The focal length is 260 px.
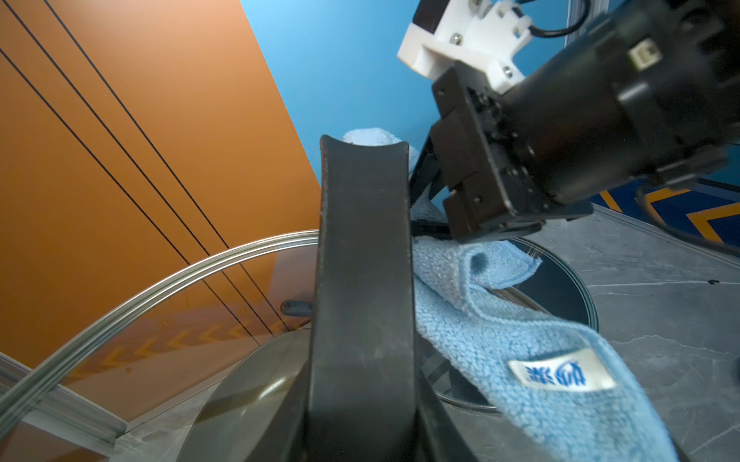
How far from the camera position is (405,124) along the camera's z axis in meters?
0.50

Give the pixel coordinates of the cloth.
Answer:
(500, 332)

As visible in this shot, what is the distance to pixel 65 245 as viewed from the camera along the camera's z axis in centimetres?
40.1

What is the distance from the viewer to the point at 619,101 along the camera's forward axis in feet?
0.28

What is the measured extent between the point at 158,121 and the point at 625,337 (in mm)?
749

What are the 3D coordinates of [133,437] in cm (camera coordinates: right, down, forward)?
(-46.0, 40.0, 52.0)

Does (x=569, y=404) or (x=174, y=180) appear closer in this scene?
(x=569, y=404)

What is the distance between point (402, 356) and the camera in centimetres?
7.1

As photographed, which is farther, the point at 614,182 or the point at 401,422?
the point at 614,182

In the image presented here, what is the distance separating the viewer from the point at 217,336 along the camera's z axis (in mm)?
561

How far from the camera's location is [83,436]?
1.691 ft

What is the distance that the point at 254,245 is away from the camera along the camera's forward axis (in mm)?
200

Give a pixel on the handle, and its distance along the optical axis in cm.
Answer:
(296, 309), 47.7 cm

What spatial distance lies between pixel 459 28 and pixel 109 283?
0.61 m

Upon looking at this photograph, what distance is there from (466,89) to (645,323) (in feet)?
1.69

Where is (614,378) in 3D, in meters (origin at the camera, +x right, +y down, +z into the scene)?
(0.098, 0.055, 0.100)

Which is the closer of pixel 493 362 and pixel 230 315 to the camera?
pixel 493 362

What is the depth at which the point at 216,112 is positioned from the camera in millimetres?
394

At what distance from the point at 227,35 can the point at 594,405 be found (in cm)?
49.5
